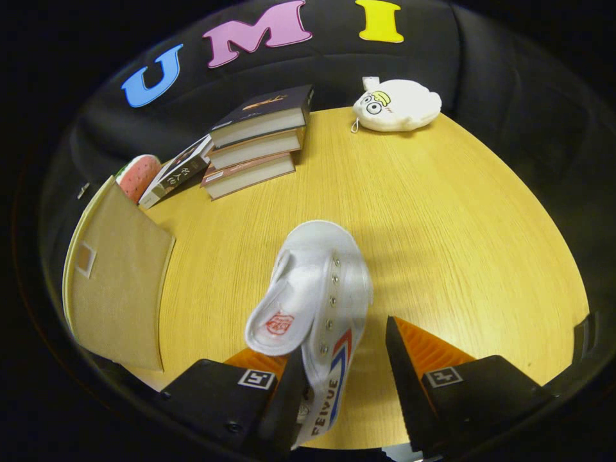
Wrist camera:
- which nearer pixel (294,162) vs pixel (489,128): Pixel (294,162)
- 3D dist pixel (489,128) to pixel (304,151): 77.3cm
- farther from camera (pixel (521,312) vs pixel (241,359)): Pixel (521,312)
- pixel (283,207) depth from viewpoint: 31.0cm
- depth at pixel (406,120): 31.6cm
